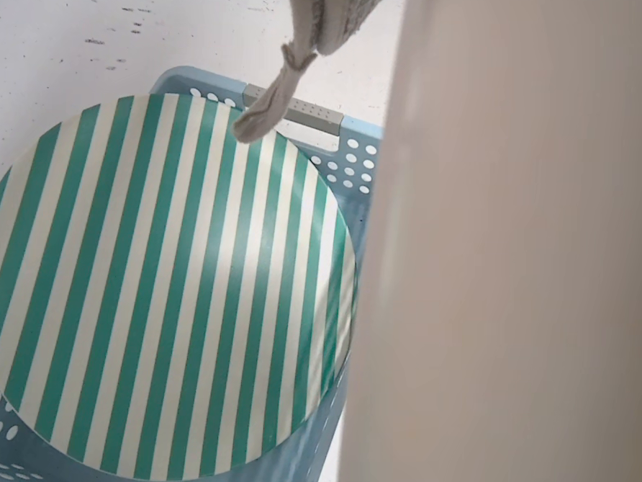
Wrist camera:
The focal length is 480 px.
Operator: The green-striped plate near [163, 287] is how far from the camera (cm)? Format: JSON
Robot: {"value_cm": 31.7}
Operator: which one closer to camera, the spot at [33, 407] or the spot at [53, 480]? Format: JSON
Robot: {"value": "spot at [33, 407]"}
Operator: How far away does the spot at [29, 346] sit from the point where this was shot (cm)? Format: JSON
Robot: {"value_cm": 28.9}
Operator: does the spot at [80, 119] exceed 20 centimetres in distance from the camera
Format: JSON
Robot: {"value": true}
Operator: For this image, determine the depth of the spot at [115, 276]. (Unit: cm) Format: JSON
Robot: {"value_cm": 31.0}
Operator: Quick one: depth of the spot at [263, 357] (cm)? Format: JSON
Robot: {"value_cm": 33.0}
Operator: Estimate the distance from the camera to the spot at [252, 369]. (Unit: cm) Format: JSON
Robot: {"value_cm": 32.7}
